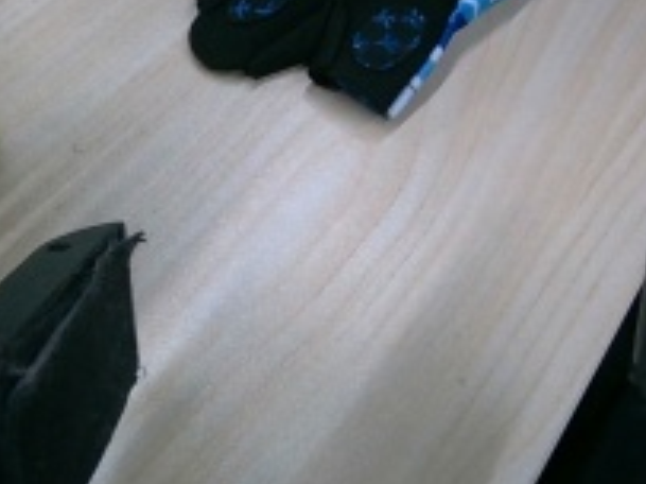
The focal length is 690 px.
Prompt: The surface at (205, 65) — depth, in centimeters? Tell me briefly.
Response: The estimated depth of the surface at (205, 65) from the camera is 15.0cm.

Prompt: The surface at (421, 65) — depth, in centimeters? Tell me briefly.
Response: The estimated depth of the surface at (421, 65) from the camera is 14.6cm.

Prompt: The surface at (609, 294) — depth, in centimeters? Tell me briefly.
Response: The estimated depth of the surface at (609, 294) from the camera is 13.6cm.

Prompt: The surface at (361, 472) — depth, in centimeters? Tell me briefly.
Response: The estimated depth of the surface at (361, 472) from the camera is 11.7cm.

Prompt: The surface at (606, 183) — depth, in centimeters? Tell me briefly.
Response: The estimated depth of the surface at (606, 183) from the camera is 14.8cm.

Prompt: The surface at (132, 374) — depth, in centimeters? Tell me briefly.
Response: The estimated depth of the surface at (132, 374) from the camera is 10.9cm.

